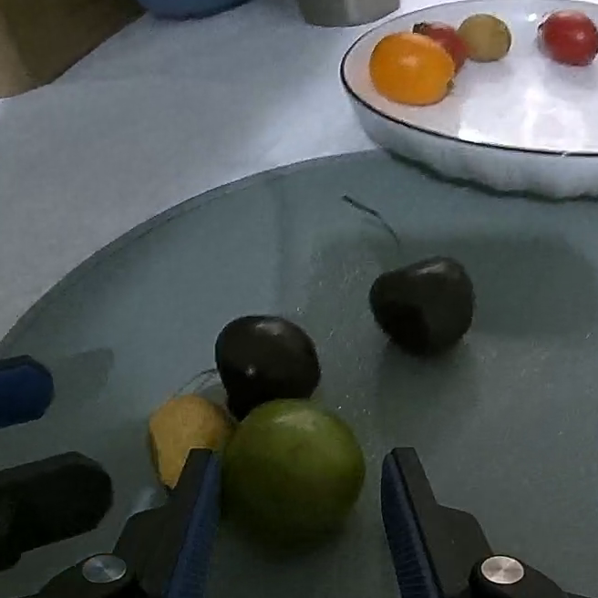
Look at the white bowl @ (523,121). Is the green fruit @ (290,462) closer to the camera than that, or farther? closer
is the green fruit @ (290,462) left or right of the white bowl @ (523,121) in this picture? left
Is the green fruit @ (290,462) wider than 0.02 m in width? Yes
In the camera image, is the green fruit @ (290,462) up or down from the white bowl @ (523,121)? down
